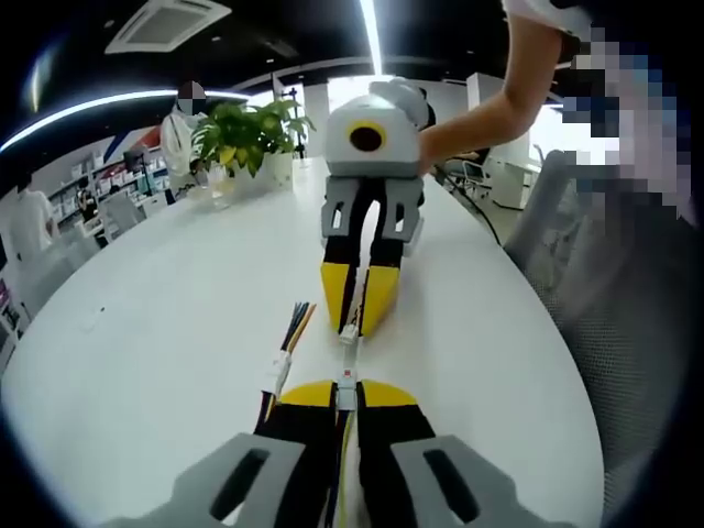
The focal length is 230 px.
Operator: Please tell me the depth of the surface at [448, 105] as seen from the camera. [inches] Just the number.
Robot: 151.4
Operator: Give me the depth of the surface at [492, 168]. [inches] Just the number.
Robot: 110.2
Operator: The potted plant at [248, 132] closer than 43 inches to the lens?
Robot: yes
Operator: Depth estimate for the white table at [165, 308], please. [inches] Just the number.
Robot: 8.3
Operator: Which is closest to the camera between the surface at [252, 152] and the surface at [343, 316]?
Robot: surface at [343, 316]
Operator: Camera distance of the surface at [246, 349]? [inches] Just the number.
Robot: 6.6
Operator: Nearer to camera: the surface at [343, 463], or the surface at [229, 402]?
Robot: surface at [343, 463]
